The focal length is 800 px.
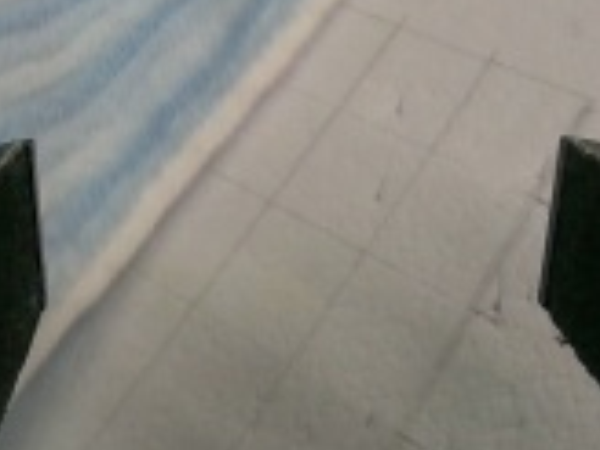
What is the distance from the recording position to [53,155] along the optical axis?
0.510 ft

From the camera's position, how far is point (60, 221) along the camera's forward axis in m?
0.148

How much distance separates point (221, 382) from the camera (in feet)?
0.431

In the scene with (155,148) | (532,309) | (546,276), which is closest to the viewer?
(546,276)

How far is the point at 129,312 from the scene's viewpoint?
138 mm

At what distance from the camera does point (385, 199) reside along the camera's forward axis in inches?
5.73

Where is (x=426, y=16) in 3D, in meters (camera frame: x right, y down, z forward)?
(0.026, -0.043, 0.165)

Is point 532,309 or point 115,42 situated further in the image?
point 115,42

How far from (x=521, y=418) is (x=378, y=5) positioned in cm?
8.7

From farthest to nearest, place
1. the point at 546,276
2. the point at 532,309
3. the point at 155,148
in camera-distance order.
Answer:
the point at 155,148 → the point at 532,309 → the point at 546,276

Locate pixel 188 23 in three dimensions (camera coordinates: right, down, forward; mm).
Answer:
(-25, -44, 170)

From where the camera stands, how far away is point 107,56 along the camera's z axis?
167 millimetres

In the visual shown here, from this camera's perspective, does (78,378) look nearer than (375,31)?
Yes

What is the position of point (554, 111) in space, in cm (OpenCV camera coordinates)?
(4.6, -2.1, 15.1)

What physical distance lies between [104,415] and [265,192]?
0.049 metres

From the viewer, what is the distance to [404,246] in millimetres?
141

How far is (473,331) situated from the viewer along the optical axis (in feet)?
0.435

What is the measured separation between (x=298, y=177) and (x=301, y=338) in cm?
3.1

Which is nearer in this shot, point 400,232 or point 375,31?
point 400,232

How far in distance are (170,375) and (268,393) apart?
1.7cm

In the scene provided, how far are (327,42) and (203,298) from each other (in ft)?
0.200

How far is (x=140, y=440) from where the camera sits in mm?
128

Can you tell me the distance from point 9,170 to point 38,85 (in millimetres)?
79
